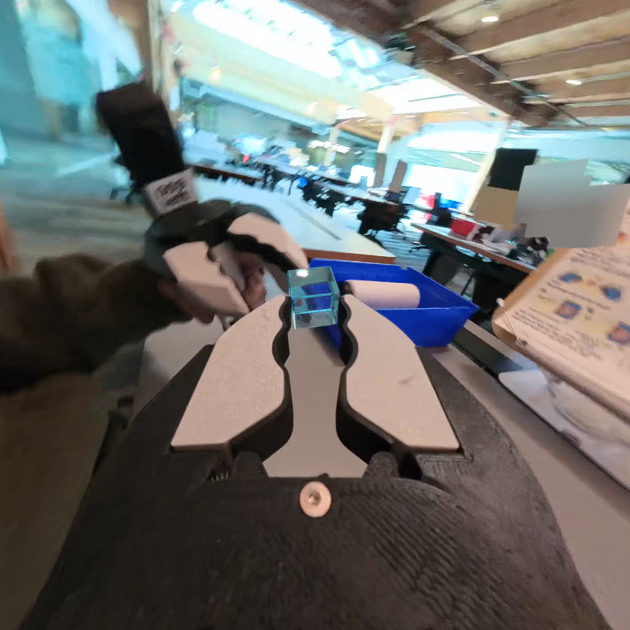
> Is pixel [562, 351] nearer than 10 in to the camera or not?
no
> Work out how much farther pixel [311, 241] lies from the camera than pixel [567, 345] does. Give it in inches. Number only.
20.8
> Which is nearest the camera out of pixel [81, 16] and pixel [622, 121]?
pixel [81, 16]
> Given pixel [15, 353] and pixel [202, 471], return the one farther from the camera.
pixel [15, 353]
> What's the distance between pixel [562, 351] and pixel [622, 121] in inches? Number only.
308.6
